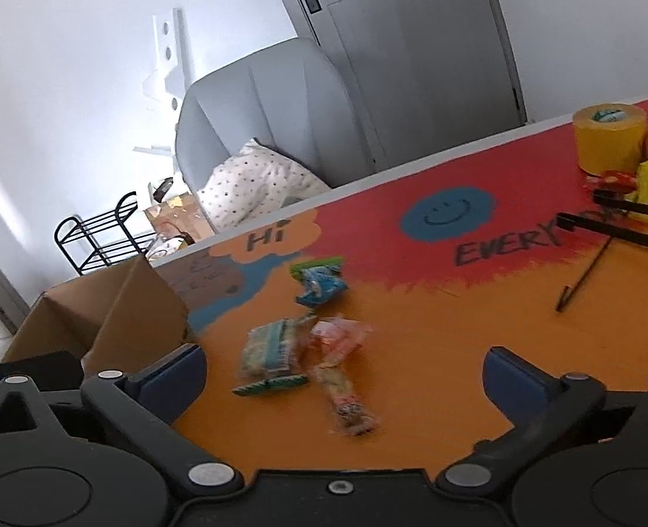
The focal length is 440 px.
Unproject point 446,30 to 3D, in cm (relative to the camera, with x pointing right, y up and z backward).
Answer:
(52.6, 100.4, -165.3)

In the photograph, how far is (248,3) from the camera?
1.622 m

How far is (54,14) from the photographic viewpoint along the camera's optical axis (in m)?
1.602

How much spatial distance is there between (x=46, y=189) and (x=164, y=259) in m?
2.156

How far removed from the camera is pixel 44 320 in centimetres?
39.6

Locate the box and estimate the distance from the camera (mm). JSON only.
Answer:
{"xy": [118, 320], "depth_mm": 310}

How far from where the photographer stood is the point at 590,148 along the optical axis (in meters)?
0.350

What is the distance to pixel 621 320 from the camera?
0.787ft

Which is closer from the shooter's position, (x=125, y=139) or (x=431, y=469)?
(x=431, y=469)

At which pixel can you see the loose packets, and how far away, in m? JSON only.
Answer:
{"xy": [273, 352], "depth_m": 0.323}

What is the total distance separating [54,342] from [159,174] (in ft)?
5.322

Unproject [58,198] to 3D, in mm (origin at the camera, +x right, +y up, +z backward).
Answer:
(-1567, 366, -2216)

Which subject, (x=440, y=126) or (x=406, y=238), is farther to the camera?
(x=440, y=126)

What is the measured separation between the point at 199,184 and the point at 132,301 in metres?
0.769

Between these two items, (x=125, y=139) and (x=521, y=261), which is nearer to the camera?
(x=521, y=261)

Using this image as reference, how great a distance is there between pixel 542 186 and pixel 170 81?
1757 mm

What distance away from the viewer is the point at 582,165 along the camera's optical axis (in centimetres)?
37.6

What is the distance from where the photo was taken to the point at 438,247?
38.4cm

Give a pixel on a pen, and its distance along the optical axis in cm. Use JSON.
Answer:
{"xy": [564, 299], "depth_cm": 27.3}

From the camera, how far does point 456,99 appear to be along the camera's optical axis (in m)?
1.841
